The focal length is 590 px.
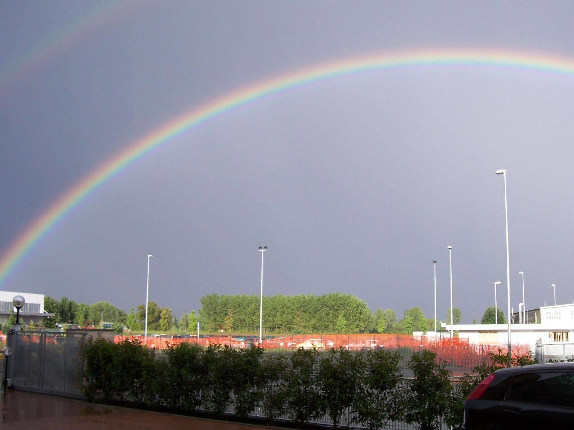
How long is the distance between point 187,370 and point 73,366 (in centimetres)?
556

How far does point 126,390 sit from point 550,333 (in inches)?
2261

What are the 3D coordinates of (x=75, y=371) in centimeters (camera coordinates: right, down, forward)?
(-655, 487, 1832)

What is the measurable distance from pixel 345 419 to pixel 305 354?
1.65m

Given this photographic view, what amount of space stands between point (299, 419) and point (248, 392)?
1.41 metres

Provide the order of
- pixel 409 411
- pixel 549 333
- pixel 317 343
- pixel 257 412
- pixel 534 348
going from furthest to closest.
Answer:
pixel 549 333, pixel 317 343, pixel 534 348, pixel 257 412, pixel 409 411

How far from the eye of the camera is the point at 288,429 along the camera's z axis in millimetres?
12945

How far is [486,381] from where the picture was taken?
342 inches

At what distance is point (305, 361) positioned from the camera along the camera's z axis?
13.2m

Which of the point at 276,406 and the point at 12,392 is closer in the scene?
the point at 276,406

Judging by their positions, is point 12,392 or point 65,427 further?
point 12,392

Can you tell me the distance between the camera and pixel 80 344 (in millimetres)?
18348

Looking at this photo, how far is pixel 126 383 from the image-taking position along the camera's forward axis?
1629cm

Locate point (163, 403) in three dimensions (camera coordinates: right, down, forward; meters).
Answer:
(-3.24, 4.94, 15.48)

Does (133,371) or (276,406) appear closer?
(276,406)

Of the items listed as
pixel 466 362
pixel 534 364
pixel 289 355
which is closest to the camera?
pixel 534 364

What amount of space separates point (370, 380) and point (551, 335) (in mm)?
58127

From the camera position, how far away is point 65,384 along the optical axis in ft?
61.2

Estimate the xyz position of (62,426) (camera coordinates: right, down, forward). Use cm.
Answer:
(-489, 461, 1285)

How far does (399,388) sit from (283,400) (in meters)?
2.70

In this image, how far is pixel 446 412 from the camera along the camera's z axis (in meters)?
11.3

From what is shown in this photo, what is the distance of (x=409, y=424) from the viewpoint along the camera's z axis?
1166cm

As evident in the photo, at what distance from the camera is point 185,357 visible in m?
15.1
